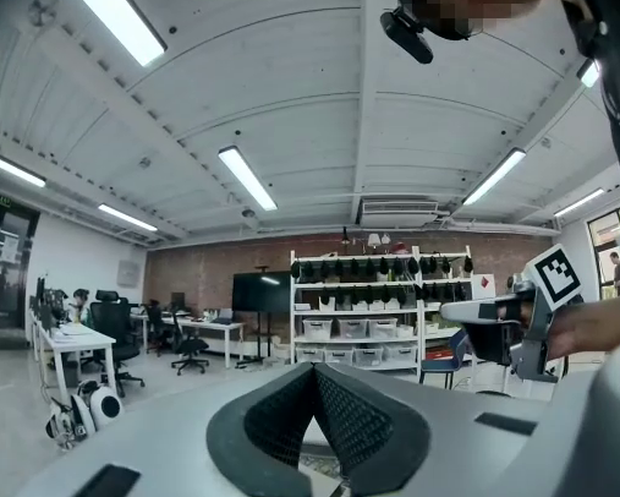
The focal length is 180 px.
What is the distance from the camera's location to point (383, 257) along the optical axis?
2.734 meters

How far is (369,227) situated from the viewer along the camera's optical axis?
347.8cm

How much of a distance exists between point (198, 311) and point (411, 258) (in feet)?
14.105

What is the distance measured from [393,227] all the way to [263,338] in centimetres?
326.0

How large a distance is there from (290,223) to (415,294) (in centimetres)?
262.2

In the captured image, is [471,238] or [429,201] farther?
[471,238]

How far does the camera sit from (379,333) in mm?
2442

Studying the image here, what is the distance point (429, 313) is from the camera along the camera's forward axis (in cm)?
261.4

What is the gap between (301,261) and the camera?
294.1cm

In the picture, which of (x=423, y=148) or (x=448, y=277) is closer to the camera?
(x=423, y=148)

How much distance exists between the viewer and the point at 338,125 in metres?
1.758

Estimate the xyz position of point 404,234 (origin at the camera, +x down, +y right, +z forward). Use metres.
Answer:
(-0.304, 1.832, 3.392)

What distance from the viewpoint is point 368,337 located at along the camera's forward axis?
2.475 m

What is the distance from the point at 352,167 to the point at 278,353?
3023mm

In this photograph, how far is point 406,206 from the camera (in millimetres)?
2806

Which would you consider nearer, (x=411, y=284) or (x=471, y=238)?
(x=411, y=284)

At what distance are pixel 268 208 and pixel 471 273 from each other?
338.9 cm

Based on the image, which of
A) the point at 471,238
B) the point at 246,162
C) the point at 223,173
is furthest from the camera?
the point at 471,238

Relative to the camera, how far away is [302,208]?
3.412m

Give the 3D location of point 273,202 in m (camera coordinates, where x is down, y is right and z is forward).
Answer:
(-0.644, -0.507, 2.537)

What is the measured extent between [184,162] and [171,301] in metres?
3.041

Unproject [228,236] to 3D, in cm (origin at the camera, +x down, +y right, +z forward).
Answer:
(-27.9, -178.7, 386.1)

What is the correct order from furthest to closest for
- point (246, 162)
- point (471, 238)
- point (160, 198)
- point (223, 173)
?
point (471, 238) → point (160, 198) → point (223, 173) → point (246, 162)
